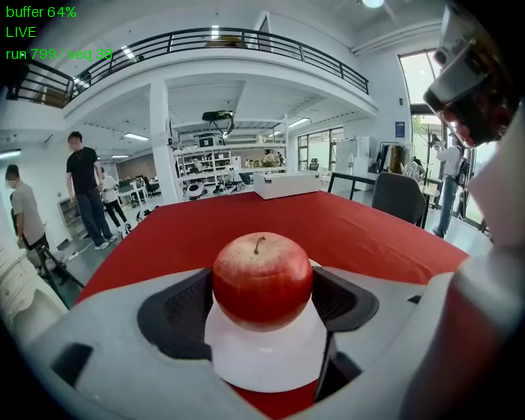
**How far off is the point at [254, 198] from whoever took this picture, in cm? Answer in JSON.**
{"result_cm": 45}

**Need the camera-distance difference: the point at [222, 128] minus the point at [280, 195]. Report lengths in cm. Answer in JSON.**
{"result_cm": 160}

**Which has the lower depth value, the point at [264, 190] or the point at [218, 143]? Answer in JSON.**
{"result": "point at [264, 190]"}

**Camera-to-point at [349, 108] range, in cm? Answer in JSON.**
{"result_cm": 276}

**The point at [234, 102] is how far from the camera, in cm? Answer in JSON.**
{"result_cm": 278}

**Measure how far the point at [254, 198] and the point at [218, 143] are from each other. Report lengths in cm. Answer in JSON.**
{"result_cm": 207}

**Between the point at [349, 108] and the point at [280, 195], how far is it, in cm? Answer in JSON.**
{"result_cm": 474}

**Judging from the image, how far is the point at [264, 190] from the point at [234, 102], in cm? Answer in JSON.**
{"result_cm": 380}

